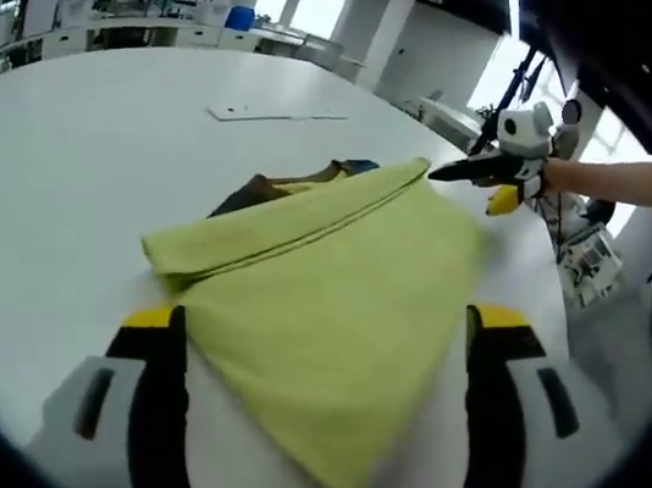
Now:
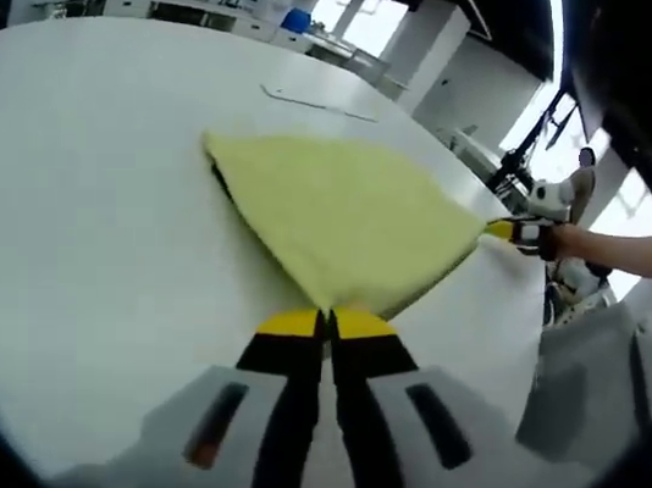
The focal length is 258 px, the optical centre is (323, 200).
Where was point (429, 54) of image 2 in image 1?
[380, 27]
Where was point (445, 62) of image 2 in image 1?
[398, 32]
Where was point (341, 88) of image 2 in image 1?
[297, 86]
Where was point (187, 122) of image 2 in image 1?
[115, 201]
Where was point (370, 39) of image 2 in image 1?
[318, 23]
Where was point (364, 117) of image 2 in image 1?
[332, 116]
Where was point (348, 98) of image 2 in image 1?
[307, 96]
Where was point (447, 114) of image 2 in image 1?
[409, 83]
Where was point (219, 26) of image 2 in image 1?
[161, 41]
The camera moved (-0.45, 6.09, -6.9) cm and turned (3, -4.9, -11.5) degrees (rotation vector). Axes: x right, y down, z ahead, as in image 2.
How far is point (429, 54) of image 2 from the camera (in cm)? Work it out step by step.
Same point in image 1: (380, 27)
Lens distortion: too large to triangulate
Depth ~ 371.7 cm
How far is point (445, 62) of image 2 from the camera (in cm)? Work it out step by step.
Same point in image 1: (398, 32)
Lens distortion: too large to triangulate
Depth ~ 401.5 cm
